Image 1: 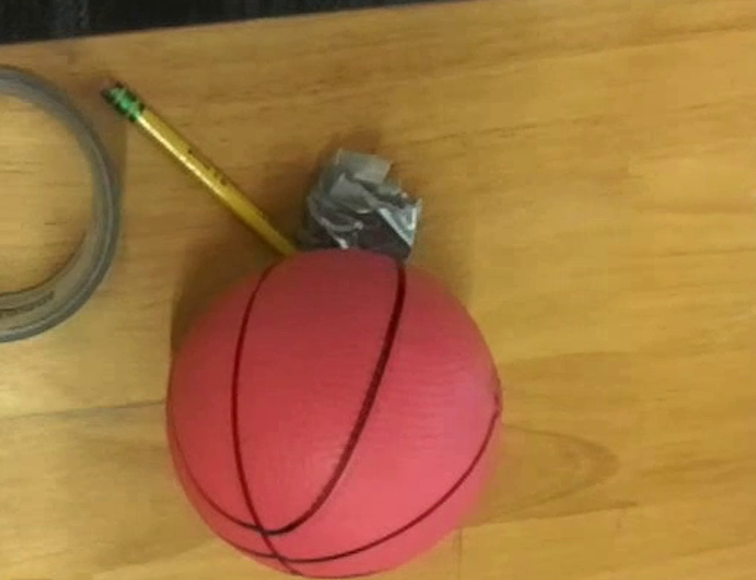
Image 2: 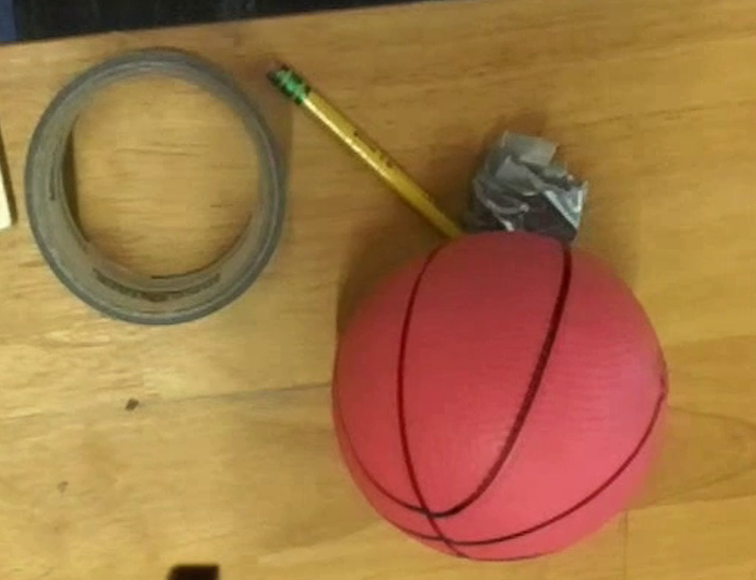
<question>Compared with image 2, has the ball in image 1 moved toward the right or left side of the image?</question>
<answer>Left.</answer>
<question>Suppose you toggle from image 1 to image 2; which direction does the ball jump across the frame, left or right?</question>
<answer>Right.</answer>
